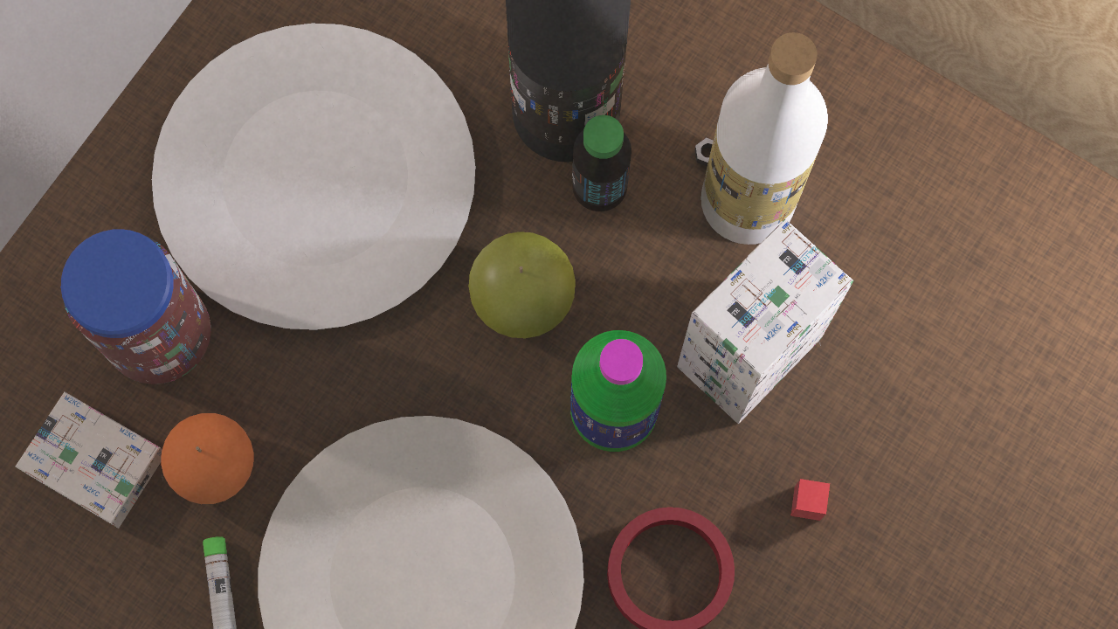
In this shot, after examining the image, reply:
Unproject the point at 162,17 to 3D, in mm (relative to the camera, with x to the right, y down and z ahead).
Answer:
(-474, -356, 2264)

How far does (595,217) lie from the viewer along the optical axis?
1518 mm

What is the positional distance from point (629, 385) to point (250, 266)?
1.138 ft

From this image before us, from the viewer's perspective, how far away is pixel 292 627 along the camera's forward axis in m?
1.418

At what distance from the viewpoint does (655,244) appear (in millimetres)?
1512

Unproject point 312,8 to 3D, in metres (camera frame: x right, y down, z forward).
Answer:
(-0.204, -0.253, 1.564)

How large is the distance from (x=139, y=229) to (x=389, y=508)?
1.003ft

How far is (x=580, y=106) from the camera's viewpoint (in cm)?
141.2

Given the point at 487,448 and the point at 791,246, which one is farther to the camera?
the point at 487,448

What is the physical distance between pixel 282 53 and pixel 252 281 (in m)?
0.193

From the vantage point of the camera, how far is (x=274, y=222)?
1.512 meters

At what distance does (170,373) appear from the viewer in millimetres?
1456

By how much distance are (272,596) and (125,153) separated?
15.12 inches

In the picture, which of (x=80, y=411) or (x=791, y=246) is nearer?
(x=791, y=246)

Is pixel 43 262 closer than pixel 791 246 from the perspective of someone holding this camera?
No

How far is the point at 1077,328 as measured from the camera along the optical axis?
1.496 metres

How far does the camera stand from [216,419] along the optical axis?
4.663ft
